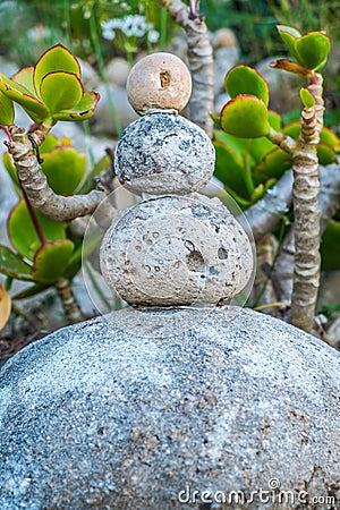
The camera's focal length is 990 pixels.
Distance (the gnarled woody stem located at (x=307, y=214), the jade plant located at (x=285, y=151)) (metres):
0.060
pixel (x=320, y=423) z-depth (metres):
0.698
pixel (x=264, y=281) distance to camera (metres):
1.039
